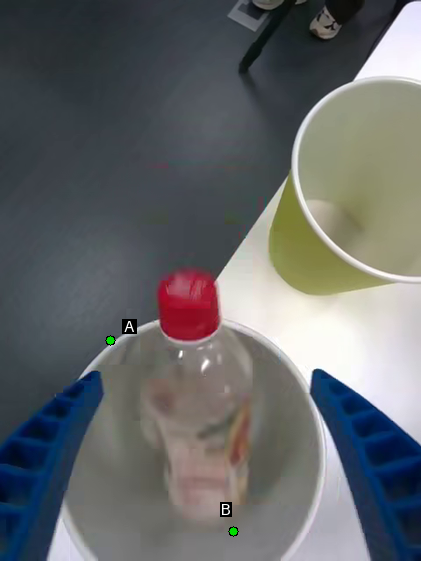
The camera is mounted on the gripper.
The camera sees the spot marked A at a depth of 4.1 ft.
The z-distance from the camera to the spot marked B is 1.0 ft.
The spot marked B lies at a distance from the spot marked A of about 3.4 ft.
